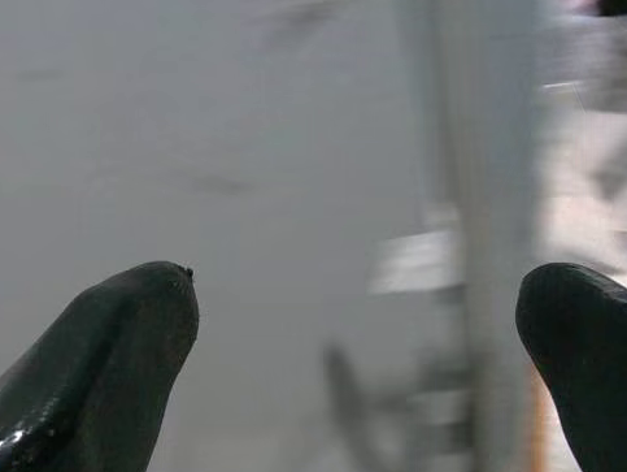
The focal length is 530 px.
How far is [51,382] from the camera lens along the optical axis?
6.2cm

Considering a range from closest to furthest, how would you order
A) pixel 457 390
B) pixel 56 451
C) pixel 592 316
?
pixel 56 451 → pixel 592 316 → pixel 457 390

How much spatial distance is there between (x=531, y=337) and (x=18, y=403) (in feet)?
0.283

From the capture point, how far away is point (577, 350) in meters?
0.086

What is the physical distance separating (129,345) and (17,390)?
0.015 meters

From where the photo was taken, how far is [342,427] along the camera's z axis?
378 mm

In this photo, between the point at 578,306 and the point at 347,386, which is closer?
the point at 578,306

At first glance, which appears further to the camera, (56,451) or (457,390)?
(457,390)

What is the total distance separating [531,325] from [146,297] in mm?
71

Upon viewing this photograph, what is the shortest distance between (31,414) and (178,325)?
0.038 m

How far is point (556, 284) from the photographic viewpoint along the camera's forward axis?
9.2cm

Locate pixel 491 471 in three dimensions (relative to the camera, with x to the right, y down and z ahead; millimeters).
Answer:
(143, 189, 413)

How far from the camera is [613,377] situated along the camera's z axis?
0.248ft

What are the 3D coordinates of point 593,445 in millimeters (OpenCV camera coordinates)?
(44, 33, 80)

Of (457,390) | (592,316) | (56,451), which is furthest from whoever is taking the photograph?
(457,390)

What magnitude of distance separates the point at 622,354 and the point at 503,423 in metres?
0.330

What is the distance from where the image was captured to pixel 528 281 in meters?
0.100

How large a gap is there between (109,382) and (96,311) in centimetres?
1.1

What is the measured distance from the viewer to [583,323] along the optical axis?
8.4 cm

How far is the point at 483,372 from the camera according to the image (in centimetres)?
32.4

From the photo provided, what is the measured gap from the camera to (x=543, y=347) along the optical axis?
0.097 metres

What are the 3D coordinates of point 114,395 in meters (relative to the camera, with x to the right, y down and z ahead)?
(-0.026, 0.021, 0.070)
